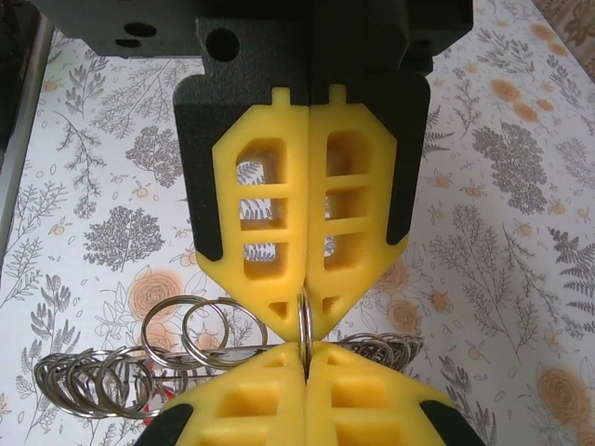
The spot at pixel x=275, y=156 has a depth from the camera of 0.08 m.
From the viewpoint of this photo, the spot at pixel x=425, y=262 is 0.33 m away.
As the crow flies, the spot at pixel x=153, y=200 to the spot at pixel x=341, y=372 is 0.29 m.
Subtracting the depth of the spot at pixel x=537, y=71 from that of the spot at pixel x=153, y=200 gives -0.18 m.
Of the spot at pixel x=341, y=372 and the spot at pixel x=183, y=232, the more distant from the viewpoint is the spot at pixel x=183, y=232.
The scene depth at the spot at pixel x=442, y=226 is 0.36 m.
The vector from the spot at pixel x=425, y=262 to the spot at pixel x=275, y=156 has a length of 0.28 m.
